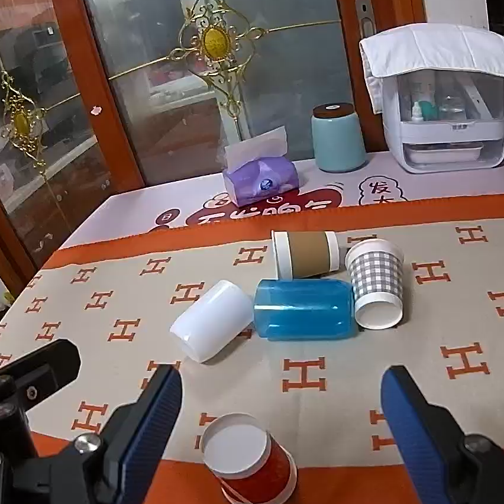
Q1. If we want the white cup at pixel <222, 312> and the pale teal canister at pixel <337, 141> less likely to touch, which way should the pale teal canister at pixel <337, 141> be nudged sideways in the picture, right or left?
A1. Right

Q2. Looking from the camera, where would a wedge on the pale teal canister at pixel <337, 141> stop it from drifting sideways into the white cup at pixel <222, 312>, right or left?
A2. Left

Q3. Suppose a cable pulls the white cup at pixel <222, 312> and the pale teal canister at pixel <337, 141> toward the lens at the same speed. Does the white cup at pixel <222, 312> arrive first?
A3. Yes

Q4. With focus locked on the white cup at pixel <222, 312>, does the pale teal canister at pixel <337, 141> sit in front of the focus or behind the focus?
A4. Behind the focus

